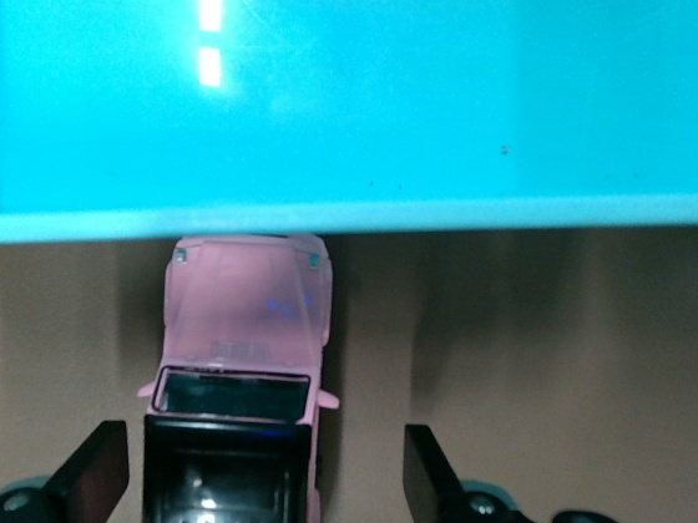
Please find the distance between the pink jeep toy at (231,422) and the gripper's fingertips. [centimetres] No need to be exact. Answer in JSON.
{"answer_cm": 4}
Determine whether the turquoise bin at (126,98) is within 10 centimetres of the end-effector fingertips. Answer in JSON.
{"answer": false}
